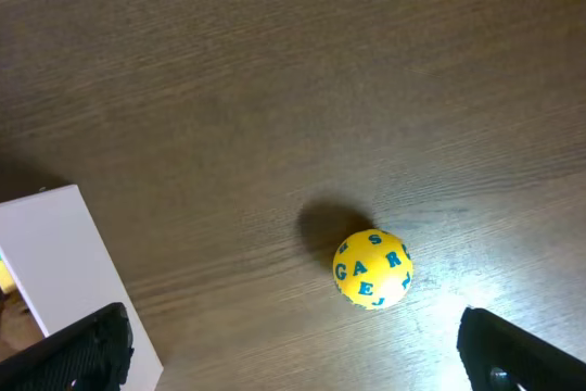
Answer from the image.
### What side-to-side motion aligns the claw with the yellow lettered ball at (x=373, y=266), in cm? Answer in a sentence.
With respect to the gripper tips, the lateral displacement of the yellow lettered ball at (x=373, y=266) is 5 centimeters right.

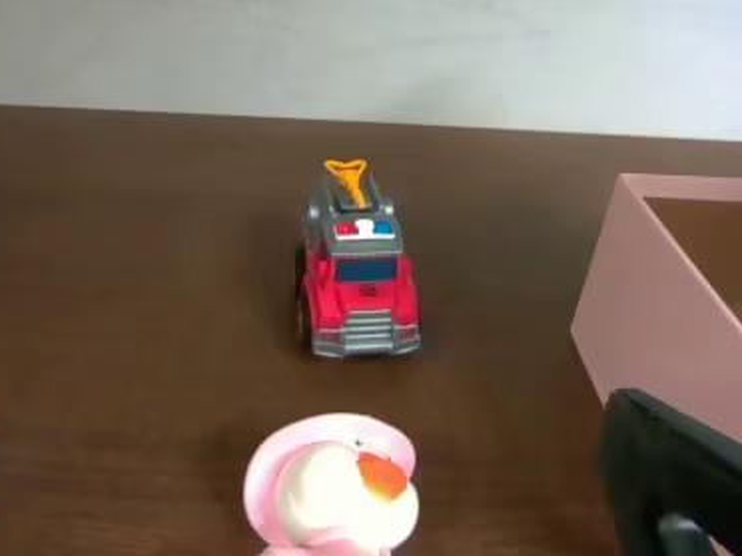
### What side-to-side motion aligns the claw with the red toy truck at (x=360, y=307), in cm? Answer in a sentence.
With respect to the gripper tips, the lateral displacement of the red toy truck at (x=360, y=307) is 3 centimeters right.

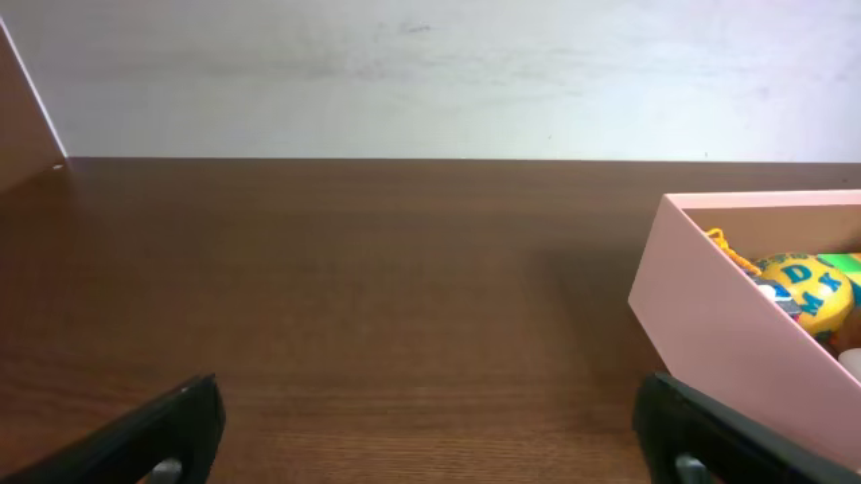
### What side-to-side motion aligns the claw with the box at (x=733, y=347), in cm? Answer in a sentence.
With respect to the gripper tips, the lateral displacement of the box at (x=733, y=347) is 17 centimeters right.

